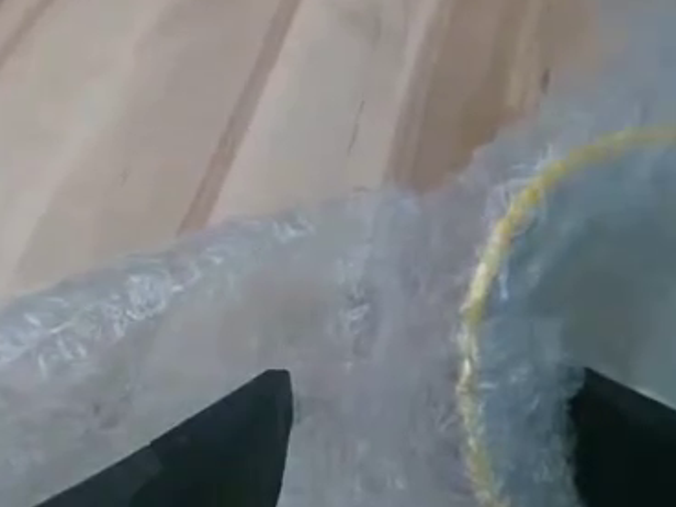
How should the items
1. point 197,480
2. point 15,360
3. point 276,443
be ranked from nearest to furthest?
point 197,480, point 276,443, point 15,360

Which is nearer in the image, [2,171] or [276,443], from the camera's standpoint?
[276,443]

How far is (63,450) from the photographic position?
0.159m

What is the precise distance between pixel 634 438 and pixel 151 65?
0.186m

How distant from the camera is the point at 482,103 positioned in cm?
23.2

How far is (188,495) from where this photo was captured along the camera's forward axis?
6.1 cm

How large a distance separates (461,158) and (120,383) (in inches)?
5.46

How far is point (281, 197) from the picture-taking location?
0.652ft

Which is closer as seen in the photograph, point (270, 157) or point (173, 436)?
point (173, 436)

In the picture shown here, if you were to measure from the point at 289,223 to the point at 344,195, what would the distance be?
0.86 inches

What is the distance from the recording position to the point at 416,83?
22.8cm

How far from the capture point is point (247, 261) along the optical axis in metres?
0.189

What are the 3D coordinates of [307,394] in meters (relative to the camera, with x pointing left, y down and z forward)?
(0.009, 0.042, 0.175)

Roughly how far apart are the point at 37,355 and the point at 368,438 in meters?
0.095

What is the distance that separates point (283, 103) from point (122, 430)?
0.119m

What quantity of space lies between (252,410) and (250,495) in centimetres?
1.1

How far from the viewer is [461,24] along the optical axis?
245 millimetres

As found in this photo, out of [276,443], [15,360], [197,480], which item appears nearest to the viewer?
[197,480]

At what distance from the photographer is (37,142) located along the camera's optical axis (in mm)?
187

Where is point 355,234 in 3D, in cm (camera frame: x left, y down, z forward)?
(-0.6, -0.6, 19.8)

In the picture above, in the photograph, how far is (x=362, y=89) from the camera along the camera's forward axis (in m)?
0.222

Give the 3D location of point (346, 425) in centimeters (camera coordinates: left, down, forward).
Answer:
(-0.3, 5.0, 17.2)

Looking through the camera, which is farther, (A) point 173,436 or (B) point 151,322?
(B) point 151,322
